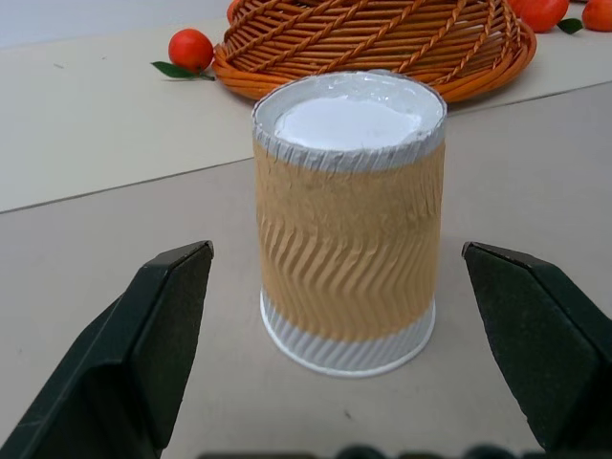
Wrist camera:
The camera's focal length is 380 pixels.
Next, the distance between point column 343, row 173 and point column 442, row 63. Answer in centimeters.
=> Just about 20.6cm.
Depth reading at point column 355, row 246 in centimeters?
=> Looks like 10.2cm.
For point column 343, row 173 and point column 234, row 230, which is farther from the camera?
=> Point column 234, row 230, I'd say.
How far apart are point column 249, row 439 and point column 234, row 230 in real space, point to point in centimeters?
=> Around 10.0cm.
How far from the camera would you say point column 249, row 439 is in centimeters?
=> Around 11.6cm.
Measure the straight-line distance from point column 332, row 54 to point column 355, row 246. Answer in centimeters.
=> ~19.3cm
